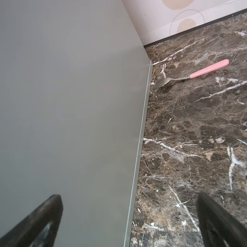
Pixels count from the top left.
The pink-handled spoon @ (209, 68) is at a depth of 32 cm.
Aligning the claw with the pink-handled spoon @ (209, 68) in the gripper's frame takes 19 cm right and 5 cm up.
